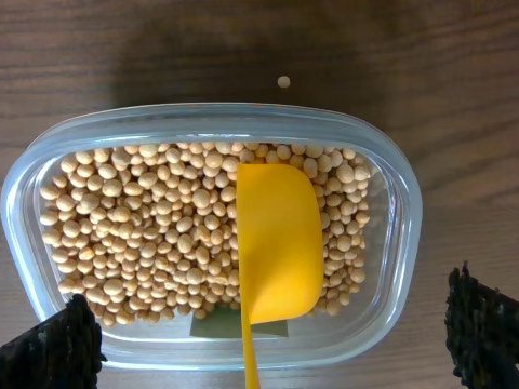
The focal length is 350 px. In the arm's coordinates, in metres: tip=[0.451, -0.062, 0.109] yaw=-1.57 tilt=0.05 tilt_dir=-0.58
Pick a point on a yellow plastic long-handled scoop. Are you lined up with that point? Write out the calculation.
Yellow plastic long-handled scoop: at (278, 215)
Spot straight below the gripper: (256, 248)
Error right in the image ≈ 0.009 m
Error up in the image ≈ 0.010 m
Image right, in the arm's axes = (cos(yaw), sin(yaw)) = (cos(-1.57), sin(-1.57)) = (0.001, -1.000)
Image up, in the arm's axes = (-sin(yaw), cos(yaw)) = (1.000, 0.001)
Move = error right · image right + error up · image up = 0.009 · (0.001, -1.000) + 0.010 · (1.000, 0.001) = (0.010, -0.009) m
Goal = tip + move = (0.451, -0.062) + (0.010, -0.009) = (0.461, -0.071) m
Distance to move = √(0.010² + (-0.009)²) = 0.013 m
Lined up (within 0.02 m)? 0.013 < 0.02, so yes
